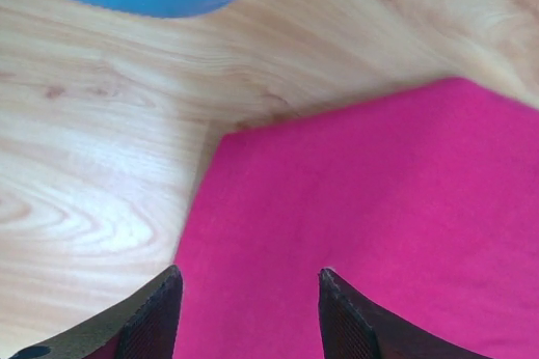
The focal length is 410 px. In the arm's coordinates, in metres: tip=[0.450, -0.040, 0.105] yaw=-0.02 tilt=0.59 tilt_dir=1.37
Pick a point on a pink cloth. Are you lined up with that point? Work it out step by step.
Pink cloth: pixel (433, 192)
Spot straight below the gripper: (231, 217)
Gap right in the image ≈ 0.122 m
Gap up in the image ≈ 0.012 m
Image right, in the arm's axes = (cos(yaw), sin(yaw)) = (cos(-0.02), sin(-0.02)) = (1.000, -0.020)
Image up, in the arm's axes = (-sin(yaw), cos(yaw)) = (0.020, 1.000)
Move = gap right · image right + gap up · image up = 0.122 · (1.000, -0.020) + 0.012 · (0.020, 1.000) = (0.122, 0.010) m
Goal = tip + move = (0.450, -0.040) + (0.122, 0.010) = (0.572, -0.030) m
Distance to move = √(0.122² + 0.010²) = 0.122 m
Lined up (within 0.02 m)? 0.122 ≥ 0.02, so no
